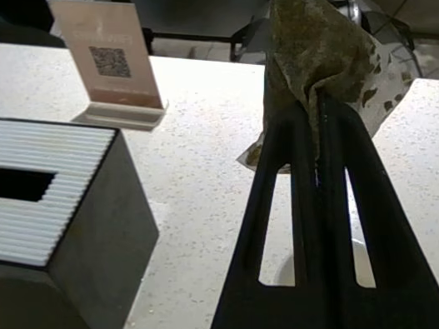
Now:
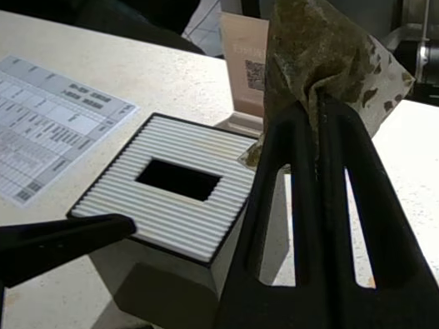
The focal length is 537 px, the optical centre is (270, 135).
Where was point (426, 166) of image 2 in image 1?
hidden
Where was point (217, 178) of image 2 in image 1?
[51, 175]
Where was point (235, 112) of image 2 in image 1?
[92, 102]
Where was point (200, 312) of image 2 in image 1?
[58, 319]
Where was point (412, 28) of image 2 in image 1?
out of view
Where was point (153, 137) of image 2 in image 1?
out of view
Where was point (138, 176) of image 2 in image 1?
out of view
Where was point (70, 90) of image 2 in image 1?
out of view
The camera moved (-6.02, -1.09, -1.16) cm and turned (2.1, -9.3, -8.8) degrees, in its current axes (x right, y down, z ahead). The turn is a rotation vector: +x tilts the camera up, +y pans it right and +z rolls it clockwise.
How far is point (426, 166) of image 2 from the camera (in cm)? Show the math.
Match in image 1: hidden, so can't triangulate
Depth ≈ 62.5 cm
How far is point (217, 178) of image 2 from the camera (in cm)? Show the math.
Match in image 1: (51, 175)
Lens distortion: small
Corrected for the turn = (51, 175) rotated by (-2.1, 9.3, 8.8) degrees = (142, 166)
Shift in x = 142 - 217 = -75 px
Pixels from centre = 142 - 270 = -128 px
Depth = (focal length · move right - pixels from centre · move ahead) / shift = (537 · (-6.02) - (-128) · (-1.16)) / (-75) = (-3232.74 - 148.48) / (-75) = -3381.22 / (-75) = 45.1 cm
